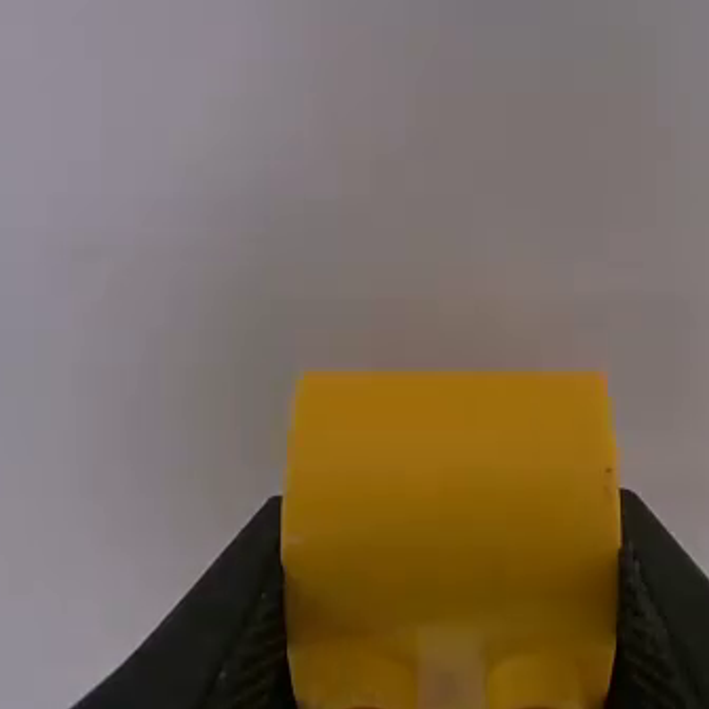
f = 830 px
Viewed through the wrist-mounted camera, the yellow block at (448, 490) is displaced vertically from the gripper's boresight by 0.017 m up.
